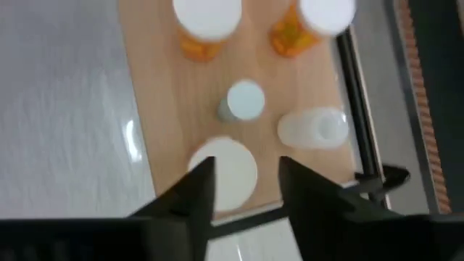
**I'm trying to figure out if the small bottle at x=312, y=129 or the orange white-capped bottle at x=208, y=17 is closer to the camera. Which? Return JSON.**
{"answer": "orange white-capped bottle"}

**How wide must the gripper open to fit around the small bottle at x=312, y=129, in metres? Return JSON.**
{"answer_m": 0.030}

